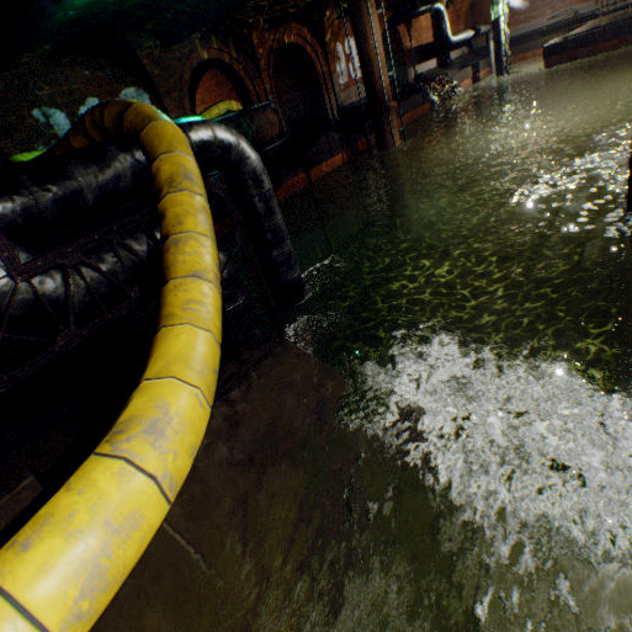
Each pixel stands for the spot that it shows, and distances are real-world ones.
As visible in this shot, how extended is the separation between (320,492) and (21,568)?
1437mm

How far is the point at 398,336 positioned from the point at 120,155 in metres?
9.48

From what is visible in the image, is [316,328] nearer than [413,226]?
Yes

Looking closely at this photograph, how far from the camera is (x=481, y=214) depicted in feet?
60.3

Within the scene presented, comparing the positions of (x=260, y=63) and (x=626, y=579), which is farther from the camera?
(x=260, y=63)

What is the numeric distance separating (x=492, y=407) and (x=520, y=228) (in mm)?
10226

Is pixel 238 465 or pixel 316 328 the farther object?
pixel 316 328

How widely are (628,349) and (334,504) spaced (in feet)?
20.9

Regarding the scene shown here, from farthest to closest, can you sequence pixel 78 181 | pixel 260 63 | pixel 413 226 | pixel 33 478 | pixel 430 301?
pixel 413 226 > pixel 260 63 > pixel 430 301 > pixel 78 181 > pixel 33 478

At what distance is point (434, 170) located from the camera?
2402 cm

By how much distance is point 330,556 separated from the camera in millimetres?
1994

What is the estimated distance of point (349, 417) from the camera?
8.77 ft

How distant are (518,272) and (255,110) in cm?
971

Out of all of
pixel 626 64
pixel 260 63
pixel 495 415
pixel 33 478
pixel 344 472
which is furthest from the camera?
pixel 626 64

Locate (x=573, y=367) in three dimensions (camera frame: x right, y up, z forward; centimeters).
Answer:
(539, -106, 873)

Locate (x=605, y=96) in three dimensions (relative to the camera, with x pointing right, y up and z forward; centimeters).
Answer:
(1703, 1303, 2373)

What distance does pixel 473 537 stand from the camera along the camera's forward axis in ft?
7.39

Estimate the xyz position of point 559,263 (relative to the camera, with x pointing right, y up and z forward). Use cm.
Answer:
(759, 170, 1277)

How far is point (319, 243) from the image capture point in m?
16.3

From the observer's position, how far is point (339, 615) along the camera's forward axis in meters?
1.79

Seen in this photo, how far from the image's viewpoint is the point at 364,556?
1963 mm

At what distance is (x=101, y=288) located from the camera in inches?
127

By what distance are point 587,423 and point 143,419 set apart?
801 cm
